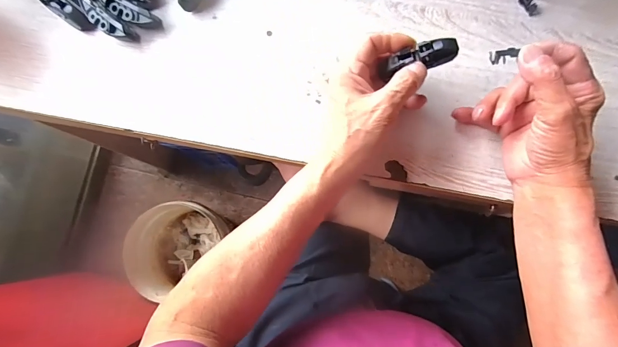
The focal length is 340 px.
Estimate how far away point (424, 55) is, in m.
0.305
